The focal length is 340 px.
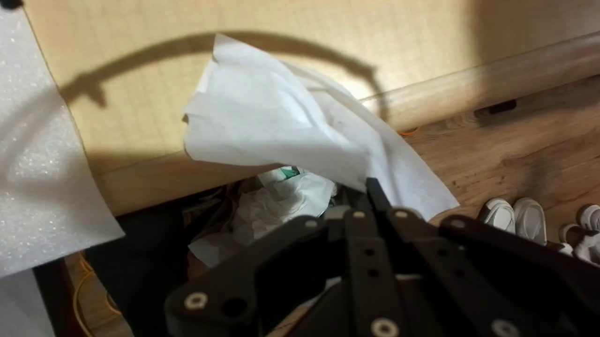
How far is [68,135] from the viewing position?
19.1 centimetres

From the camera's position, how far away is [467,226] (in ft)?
0.391

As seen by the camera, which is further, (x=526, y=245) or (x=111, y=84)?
(x=111, y=84)

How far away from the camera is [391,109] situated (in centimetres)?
20.2

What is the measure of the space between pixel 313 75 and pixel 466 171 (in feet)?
3.258

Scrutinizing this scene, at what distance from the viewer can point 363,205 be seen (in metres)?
0.139

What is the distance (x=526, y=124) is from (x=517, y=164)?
125 millimetres

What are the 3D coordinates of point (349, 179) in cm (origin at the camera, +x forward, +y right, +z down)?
(16.4, 2.3, 0.4)

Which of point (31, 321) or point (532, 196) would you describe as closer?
point (31, 321)

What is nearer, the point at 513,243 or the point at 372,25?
the point at 513,243

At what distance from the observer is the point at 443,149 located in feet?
3.392

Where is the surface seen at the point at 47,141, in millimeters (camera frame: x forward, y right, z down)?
(189, -140, -15)

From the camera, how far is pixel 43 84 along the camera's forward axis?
18.9cm

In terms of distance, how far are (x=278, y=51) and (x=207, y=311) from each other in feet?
0.504

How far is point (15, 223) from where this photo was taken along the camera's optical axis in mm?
186

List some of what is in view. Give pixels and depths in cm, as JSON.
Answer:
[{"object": "foam sheet", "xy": [47, 186], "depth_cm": 18.9}, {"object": "table", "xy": [422, 42], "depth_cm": 20.2}, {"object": "wood-grained floor", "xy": [474, 164], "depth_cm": 104.4}, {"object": "white cloth", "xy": [276, 116], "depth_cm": 17.5}]

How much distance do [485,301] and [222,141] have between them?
0.141 meters

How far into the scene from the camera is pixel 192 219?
58.7 centimetres
